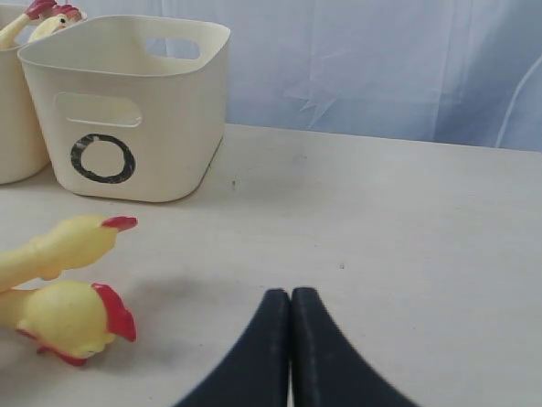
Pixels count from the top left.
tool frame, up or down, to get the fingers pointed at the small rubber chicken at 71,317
down
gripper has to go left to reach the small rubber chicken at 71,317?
Yes
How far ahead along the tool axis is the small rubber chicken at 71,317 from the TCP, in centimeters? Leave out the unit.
15.0
